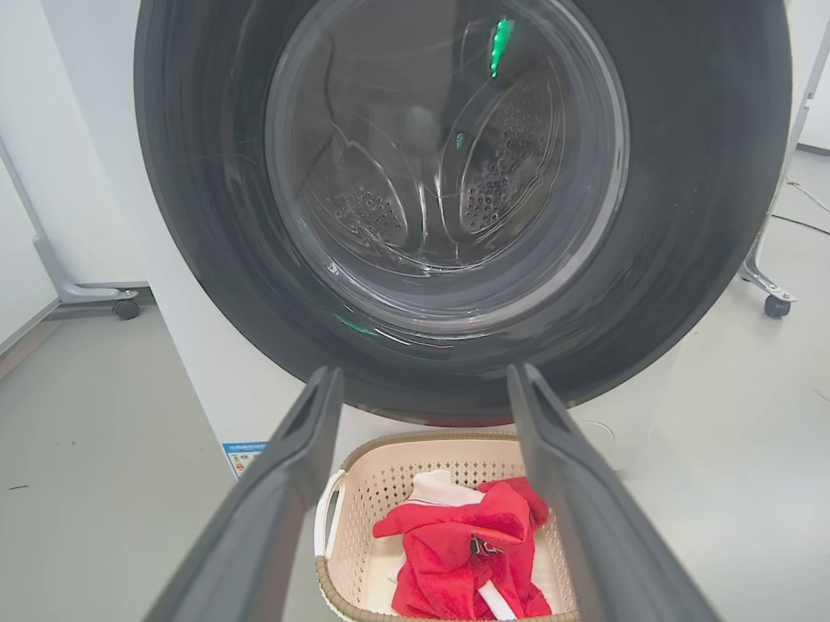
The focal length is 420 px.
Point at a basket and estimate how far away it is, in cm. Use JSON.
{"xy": [475, 454], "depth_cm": 53.1}
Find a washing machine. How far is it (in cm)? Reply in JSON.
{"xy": [463, 178], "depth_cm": 42.1}
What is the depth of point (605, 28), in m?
0.303
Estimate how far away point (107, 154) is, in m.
0.347
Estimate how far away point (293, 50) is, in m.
0.329
